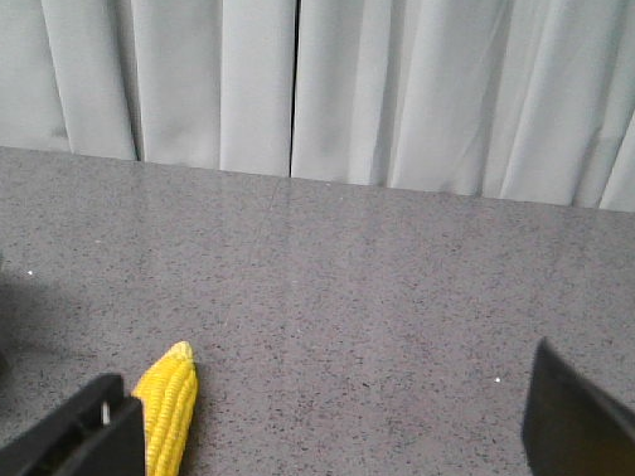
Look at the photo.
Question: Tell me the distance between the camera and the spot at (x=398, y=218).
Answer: Its depth is about 28.5 inches.

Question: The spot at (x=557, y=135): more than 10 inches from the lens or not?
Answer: Yes.

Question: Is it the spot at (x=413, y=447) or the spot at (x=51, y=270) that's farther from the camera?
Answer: It would be the spot at (x=51, y=270).

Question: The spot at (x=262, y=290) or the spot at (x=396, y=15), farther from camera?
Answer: Looks like the spot at (x=396, y=15).

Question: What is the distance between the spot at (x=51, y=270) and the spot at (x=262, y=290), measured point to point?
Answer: Just about 7.9 inches.

